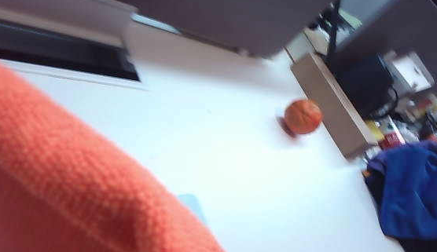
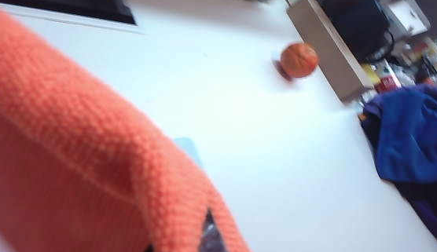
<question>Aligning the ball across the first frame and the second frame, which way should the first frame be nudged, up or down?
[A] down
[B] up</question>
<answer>[B] up</answer>
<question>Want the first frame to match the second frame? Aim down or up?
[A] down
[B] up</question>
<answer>[A] down</answer>
